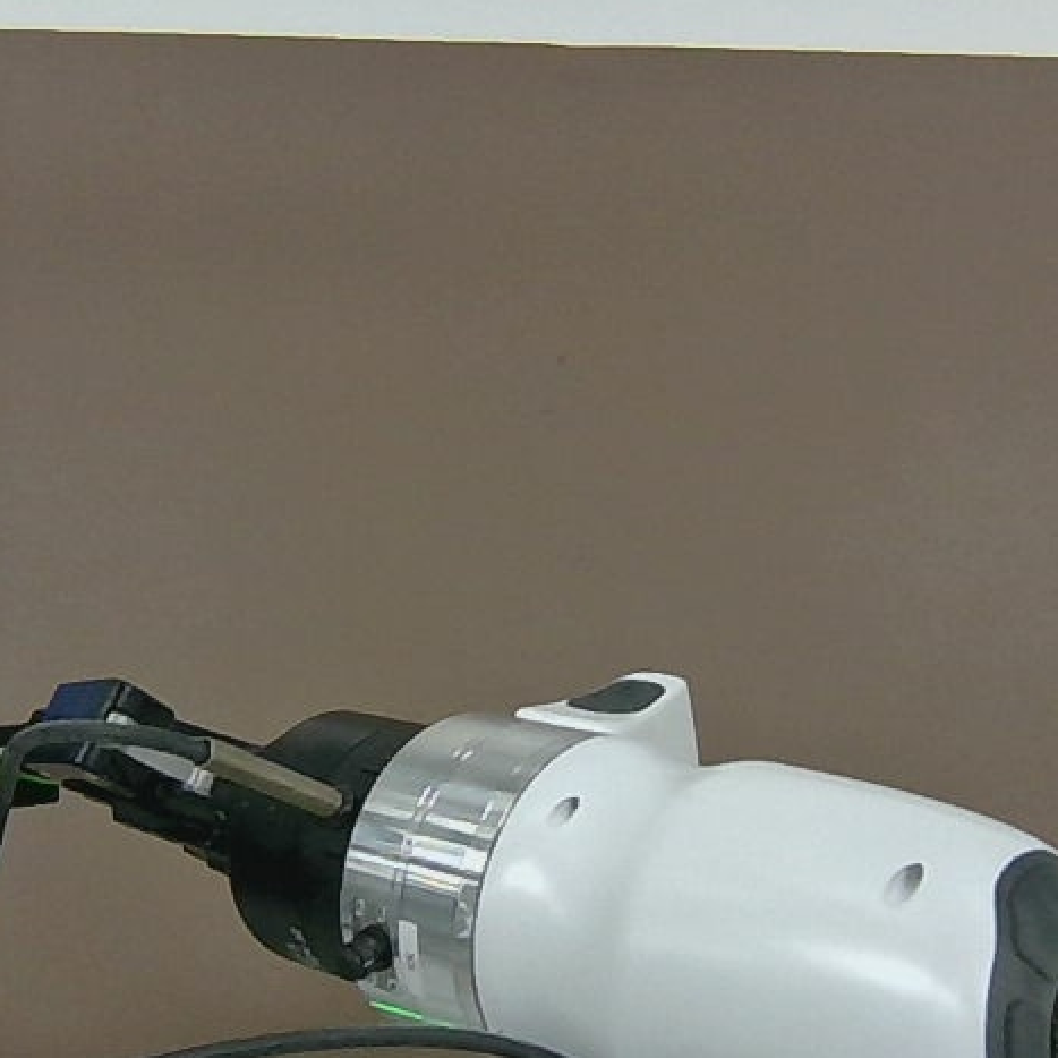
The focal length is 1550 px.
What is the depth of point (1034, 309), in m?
0.919
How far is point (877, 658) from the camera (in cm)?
88.6
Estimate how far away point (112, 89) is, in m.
0.924
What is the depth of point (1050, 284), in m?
0.919
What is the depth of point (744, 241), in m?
0.925
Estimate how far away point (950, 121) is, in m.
0.933
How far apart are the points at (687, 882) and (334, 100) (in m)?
0.719
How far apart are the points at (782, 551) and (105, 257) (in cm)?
43.3
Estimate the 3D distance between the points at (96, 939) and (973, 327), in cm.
61.4
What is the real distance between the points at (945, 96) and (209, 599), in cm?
53.0
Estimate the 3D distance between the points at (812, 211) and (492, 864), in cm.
65.7
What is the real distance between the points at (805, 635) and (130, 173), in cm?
48.4
